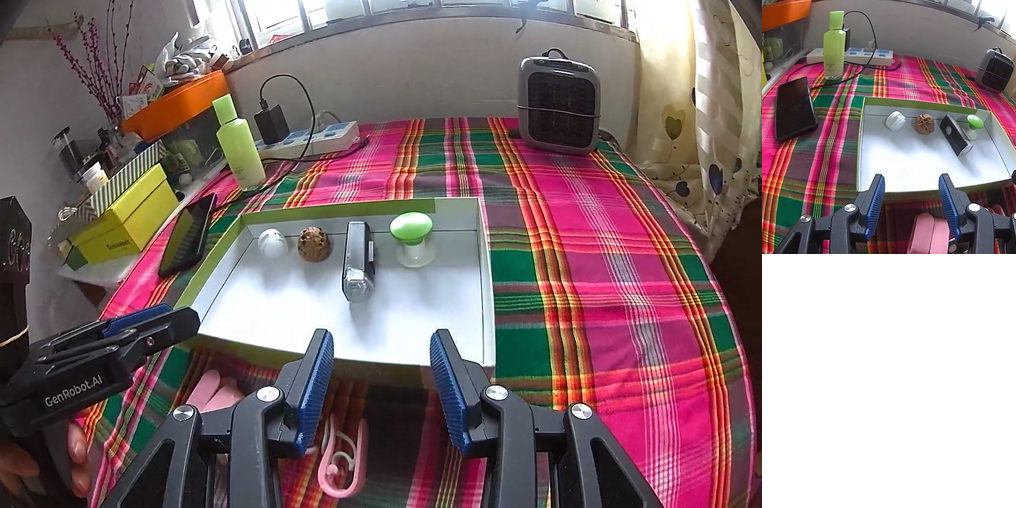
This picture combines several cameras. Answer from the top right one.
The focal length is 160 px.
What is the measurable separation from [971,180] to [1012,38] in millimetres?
741

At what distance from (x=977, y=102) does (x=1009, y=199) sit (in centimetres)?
24.5

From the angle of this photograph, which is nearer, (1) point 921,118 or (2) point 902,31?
(1) point 921,118

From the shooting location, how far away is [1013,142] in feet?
0.841

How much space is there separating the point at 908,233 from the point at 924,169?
0.086 meters

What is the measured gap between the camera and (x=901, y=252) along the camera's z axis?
0.390 feet

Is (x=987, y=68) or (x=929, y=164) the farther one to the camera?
(x=987, y=68)

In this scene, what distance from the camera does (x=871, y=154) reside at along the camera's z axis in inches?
7.87

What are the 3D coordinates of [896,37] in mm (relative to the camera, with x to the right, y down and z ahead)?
(18, -344, 526)

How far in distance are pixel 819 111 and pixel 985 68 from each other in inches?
17.62

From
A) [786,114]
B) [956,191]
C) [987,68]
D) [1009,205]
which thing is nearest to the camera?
[956,191]

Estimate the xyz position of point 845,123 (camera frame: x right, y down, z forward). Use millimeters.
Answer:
(-69, -6, 235)

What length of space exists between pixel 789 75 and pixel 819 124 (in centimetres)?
23.3

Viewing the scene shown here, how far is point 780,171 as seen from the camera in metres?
0.165

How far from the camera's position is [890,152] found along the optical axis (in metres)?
0.205

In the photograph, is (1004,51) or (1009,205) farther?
(1004,51)

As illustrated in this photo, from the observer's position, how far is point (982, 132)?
261 mm

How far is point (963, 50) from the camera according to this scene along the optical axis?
546 millimetres

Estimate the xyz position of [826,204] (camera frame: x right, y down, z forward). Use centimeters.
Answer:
(-7.3, 8.4, 14.7)

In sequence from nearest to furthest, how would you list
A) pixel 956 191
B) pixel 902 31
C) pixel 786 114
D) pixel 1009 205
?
1. pixel 956 191
2. pixel 1009 205
3. pixel 786 114
4. pixel 902 31

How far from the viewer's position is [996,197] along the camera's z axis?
16.5 centimetres

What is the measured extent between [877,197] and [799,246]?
60 millimetres

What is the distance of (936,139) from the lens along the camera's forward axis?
0.762ft
